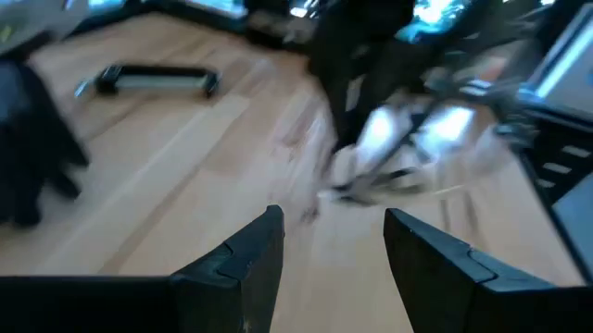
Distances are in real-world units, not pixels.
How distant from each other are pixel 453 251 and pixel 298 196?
0.795 feet

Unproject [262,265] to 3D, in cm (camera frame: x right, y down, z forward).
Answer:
(-0.9, 2.4, 7.6)

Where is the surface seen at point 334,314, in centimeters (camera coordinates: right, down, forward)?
(2.7, 10.9, 22.6)

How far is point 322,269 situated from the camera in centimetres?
25.2

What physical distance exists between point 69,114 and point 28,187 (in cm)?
15.3

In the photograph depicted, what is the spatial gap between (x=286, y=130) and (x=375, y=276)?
0.702 ft

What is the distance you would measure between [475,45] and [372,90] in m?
0.077

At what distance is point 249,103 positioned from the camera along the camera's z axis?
0.428 metres

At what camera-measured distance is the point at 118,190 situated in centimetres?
27.0

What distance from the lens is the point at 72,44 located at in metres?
0.456

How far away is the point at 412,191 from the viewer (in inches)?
13.89

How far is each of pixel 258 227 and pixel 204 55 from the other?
50.4 cm

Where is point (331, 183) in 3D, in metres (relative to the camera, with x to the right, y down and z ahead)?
(0.036, 0.016, 0.335)

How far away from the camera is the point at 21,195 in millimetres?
210

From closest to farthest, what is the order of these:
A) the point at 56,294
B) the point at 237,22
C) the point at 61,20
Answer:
the point at 56,294 < the point at 61,20 < the point at 237,22

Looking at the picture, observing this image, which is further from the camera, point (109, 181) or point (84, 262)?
point (109, 181)

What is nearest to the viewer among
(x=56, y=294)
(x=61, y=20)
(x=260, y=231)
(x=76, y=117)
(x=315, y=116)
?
(x=56, y=294)

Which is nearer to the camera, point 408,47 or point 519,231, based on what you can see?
point 408,47

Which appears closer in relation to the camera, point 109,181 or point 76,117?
point 109,181

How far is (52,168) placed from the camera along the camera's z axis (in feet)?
0.758

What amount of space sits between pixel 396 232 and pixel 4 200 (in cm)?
23.3

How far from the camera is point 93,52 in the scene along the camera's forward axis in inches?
17.75

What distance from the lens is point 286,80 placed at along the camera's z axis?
50.6 centimetres
